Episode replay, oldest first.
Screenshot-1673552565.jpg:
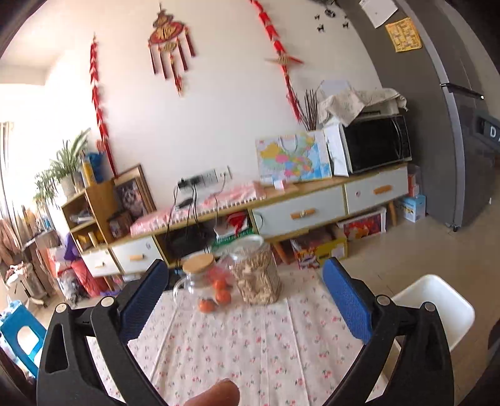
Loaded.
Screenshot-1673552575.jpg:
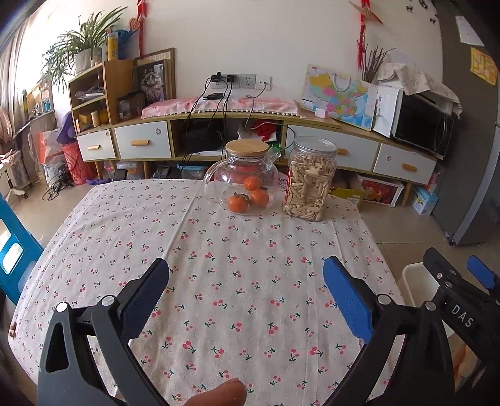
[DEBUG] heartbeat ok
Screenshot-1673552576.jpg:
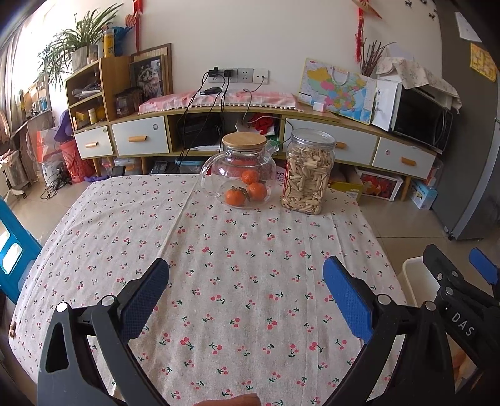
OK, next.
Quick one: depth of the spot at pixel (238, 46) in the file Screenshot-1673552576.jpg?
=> 0.777 m
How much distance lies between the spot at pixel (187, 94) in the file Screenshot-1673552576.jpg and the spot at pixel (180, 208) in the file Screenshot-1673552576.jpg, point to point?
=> 0.786 m
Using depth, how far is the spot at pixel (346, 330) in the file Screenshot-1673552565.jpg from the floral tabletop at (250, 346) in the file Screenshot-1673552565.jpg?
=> 0.188 m
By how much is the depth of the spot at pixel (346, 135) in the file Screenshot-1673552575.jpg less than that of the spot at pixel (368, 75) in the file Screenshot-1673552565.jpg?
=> 0.165 m
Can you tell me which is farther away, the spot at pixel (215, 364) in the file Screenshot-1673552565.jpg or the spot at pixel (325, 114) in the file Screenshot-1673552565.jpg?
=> the spot at pixel (325, 114) in the file Screenshot-1673552565.jpg
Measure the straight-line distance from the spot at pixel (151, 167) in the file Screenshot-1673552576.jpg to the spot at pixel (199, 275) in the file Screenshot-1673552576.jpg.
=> 0.962 m
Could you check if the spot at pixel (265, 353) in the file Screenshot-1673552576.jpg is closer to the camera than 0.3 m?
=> yes
